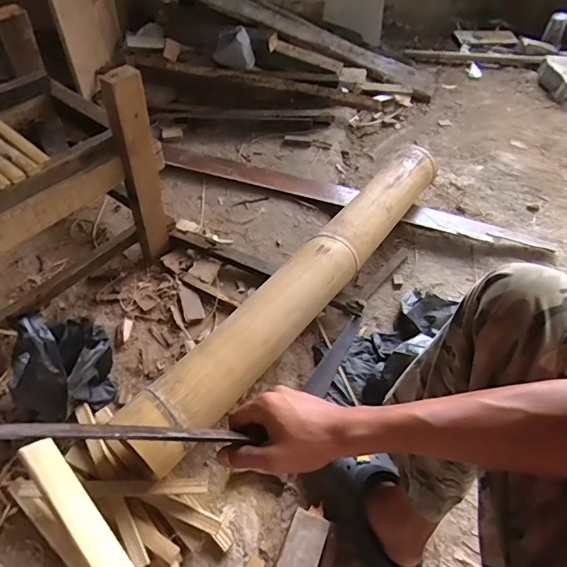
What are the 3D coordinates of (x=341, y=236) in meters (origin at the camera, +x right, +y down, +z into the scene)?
(0.119, -0.095, 0.898)

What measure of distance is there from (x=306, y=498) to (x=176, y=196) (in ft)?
2.615

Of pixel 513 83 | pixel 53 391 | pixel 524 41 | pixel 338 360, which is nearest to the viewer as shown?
pixel 53 391

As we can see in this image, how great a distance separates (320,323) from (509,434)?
1.922 ft

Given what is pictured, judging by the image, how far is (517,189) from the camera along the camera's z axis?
4.325 feet

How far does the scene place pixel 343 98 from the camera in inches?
53.52

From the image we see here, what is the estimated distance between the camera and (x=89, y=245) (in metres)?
1.014

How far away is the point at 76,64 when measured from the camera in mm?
1232

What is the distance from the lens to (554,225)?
123.6 cm

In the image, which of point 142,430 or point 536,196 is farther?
point 536,196

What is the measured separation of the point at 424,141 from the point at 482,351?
3.542ft

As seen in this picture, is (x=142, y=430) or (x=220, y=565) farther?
(x=220, y=565)

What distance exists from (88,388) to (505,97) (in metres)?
1.610

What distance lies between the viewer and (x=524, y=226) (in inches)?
48.32

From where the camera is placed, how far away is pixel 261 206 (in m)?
1.118

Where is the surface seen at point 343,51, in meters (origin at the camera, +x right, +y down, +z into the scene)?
(0.199, -0.770, 1.467)

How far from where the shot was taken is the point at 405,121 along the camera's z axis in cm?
142.3

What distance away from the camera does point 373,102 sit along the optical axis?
1.356 m

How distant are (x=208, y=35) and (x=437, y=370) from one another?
59.59 inches

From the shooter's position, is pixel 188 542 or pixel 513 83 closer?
pixel 188 542

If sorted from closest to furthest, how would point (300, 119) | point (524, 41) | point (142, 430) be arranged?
point (142, 430) < point (300, 119) < point (524, 41)

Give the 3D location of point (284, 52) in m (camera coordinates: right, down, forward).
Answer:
(0.003, -0.749, 1.431)

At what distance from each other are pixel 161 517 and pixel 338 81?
4.112 feet
